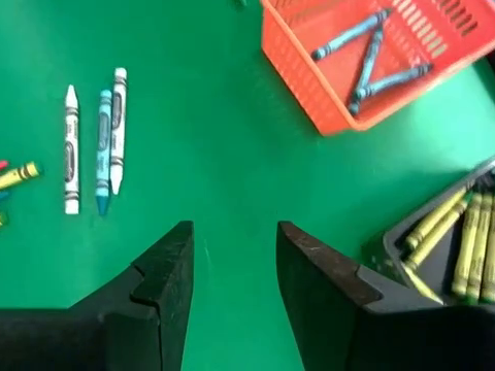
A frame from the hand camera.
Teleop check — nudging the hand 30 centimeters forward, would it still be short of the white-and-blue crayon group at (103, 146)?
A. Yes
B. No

B

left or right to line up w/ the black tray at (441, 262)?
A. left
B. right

B

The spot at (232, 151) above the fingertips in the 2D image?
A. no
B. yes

B

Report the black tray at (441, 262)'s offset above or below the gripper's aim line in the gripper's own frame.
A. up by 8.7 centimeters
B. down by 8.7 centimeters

B

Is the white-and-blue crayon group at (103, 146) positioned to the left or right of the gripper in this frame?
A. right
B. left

B

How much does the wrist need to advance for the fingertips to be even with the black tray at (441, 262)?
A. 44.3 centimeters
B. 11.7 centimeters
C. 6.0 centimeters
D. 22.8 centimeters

B

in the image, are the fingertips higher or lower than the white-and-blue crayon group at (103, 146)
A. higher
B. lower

B

